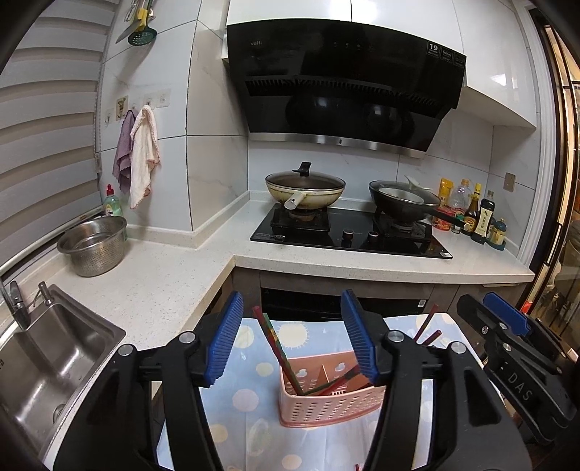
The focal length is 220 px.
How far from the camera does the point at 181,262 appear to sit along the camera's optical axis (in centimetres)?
59.5

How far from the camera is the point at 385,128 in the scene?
859mm

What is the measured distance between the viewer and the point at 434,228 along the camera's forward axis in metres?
0.961

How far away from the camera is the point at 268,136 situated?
1009 mm

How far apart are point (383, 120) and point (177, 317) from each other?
103.2cm

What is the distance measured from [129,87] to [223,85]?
361mm

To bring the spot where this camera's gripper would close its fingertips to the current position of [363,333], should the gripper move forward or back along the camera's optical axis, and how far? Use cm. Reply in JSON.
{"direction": "back", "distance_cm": 4.6}

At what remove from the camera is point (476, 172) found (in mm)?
939

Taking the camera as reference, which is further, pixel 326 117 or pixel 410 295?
pixel 326 117

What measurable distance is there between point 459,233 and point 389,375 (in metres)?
1.212

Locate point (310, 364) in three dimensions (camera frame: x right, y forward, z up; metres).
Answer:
(0.027, 0.268, -0.177)

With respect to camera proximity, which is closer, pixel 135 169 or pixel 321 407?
pixel 321 407

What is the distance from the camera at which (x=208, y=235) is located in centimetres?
74.7

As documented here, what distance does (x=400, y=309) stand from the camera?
68.7cm

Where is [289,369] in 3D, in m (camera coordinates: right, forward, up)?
(-0.002, 0.247, -0.171)

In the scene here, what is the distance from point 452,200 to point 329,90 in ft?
2.889

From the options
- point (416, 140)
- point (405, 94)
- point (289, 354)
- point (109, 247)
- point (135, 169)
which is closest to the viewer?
point (289, 354)

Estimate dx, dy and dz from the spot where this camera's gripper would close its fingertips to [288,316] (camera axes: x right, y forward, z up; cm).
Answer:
(-0.7, 61.5, -25.1)

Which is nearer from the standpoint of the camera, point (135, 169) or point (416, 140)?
point (135, 169)

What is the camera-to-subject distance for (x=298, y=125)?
0.937m

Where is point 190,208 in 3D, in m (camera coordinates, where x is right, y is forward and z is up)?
(-0.306, 0.636, 0.081)

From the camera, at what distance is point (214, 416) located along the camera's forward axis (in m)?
0.264

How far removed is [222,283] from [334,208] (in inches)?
28.48

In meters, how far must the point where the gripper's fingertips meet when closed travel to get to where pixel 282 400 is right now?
0.208

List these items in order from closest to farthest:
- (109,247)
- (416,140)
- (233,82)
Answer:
(109,247)
(233,82)
(416,140)

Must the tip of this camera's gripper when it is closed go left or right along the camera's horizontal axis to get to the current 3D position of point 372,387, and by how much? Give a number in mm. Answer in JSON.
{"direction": "right", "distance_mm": 101}

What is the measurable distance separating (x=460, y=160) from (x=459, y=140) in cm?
11.8
